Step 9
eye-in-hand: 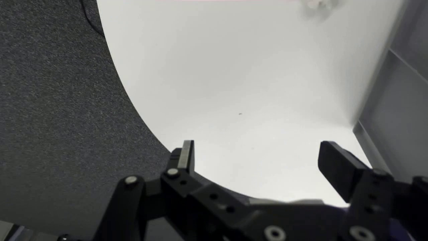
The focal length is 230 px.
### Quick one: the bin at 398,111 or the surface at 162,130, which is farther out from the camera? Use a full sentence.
Of the surface at 162,130 and the bin at 398,111, the more distant from the viewpoint is the surface at 162,130.

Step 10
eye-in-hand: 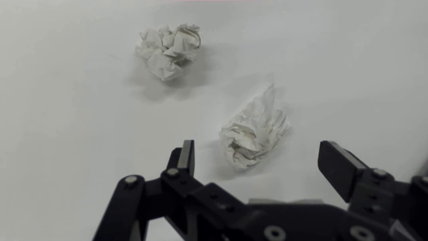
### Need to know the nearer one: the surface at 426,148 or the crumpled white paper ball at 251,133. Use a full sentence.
The surface at 426,148 and the crumpled white paper ball at 251,133 differ in depth, and the closer of them is the crumpled white paper ball at 251,133.

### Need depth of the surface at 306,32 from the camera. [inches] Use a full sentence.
The distance from the camera to the surface at 306,32 comes out to 8.0 in.

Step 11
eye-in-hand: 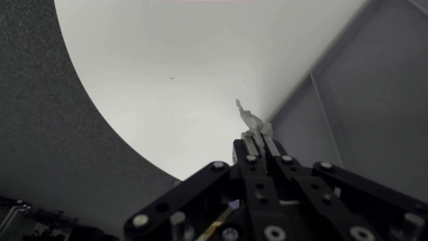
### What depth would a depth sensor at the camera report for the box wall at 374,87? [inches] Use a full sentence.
The distance from the camera to the box wall at 374,87 is 11.8 in.

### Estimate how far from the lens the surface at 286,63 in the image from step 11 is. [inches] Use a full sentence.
The depth of the surface at 286,63 in the image from step 11 is 17.4 in.

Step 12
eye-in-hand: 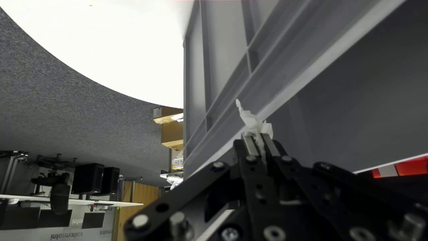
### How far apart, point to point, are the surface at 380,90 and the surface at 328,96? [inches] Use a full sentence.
Measured point to point, the surface at 380,90 and the surface at 328,96 are 5.4 in apart.

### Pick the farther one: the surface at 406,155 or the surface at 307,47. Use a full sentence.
Of the surface at 406,155 and the surface at 307,47, the one farther from the camera is the surface at 406,155.

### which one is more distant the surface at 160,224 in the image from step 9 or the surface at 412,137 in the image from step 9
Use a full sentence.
For the surface at 160,224 in the image from step 9 versus the surface at 412,137 in the image from step 9, the deeper object is the surface at 160,224 in the image from step 9.

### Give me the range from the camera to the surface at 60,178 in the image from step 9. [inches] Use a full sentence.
The depth at the surface at 60,178 in the image from step 9 is 85.9 in.

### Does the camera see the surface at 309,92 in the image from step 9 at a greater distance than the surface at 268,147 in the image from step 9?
No

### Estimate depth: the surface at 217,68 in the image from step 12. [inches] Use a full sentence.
The distance from the camera to the surface at 217,68 in the image from step 12 is 15.2 in.

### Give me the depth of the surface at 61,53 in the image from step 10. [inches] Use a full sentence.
Along the camera's viewing axis, the surface at 61,53 in the image from step 10 is 7.5 in out.

